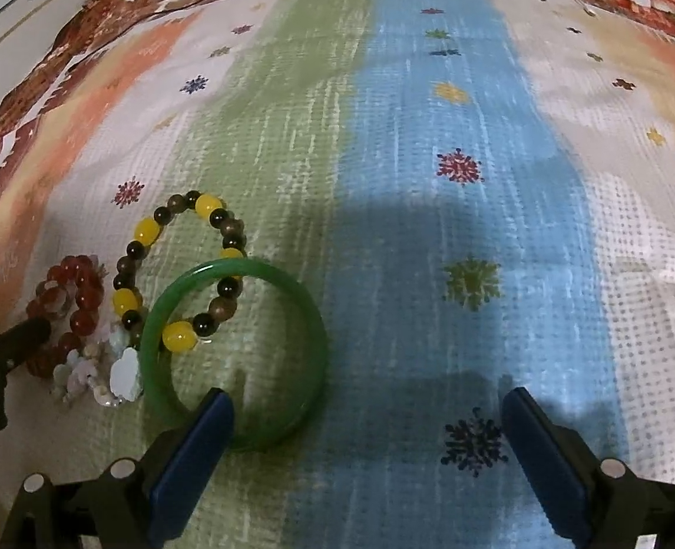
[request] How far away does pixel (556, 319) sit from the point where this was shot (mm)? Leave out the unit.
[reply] 115
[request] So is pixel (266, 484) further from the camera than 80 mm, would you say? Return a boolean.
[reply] true
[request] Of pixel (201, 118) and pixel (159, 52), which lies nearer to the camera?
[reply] pixel (201, 118)
